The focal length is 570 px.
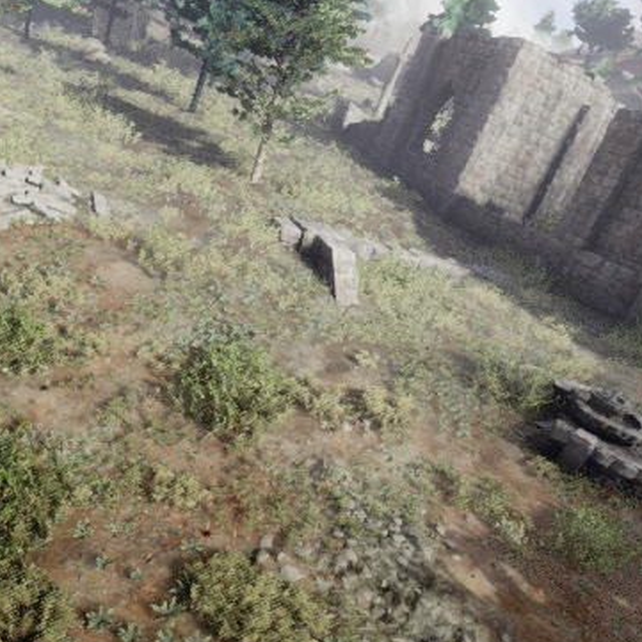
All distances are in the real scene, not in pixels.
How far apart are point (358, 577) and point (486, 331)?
9386 mm

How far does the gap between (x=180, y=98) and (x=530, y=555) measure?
26.6m

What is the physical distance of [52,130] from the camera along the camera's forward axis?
54.6 ft

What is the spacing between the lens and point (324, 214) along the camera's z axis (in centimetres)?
1849

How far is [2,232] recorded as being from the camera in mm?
10913

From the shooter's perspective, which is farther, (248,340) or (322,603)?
(248,340)

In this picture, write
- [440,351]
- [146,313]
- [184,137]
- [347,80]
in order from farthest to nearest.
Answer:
[347,80]
[184,137]
[440,351]
[146,313]

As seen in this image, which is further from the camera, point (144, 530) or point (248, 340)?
point (248, 340)

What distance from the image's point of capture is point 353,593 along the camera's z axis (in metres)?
6.62

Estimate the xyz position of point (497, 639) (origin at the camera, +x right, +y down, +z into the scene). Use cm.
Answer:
(202, 372, 665)

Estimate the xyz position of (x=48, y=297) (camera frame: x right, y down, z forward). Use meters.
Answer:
(-4.76, -0.39, 9.53)

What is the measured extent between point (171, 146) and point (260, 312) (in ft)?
34.8

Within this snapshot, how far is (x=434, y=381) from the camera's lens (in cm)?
1186

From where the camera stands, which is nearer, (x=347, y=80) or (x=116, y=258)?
(x=116, y=258)

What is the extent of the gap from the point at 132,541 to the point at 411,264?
12949mm

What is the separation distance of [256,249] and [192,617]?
9.94 metres

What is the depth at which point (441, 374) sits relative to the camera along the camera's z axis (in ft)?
39.8

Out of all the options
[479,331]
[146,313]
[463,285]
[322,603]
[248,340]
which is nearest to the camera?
[322,603]

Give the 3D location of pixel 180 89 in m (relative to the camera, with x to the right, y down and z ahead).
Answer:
(-7.57, -12.16, 30.25)

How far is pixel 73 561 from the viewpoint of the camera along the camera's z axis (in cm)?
582

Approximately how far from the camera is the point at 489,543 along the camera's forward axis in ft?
26.4

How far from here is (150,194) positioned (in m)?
14.8

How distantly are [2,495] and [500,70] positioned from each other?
2299 centimetres
